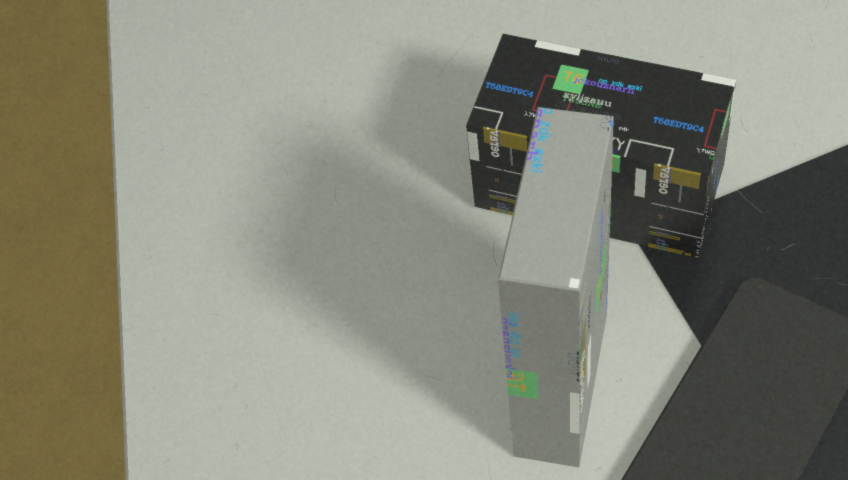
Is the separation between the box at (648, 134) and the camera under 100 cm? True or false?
True.

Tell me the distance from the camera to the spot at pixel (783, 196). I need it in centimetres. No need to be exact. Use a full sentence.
Along the camera's viewing axis, the spot at pixel (783, 196) is 78 cm out.

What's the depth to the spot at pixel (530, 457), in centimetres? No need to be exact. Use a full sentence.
The camera is separated from the spot at pixel (530, 457) by 71 cm.

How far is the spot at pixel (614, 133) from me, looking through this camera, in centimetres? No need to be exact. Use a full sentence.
Relative to the camera, the spot at pixel (614, 133) sits at a depth of 72 cm.

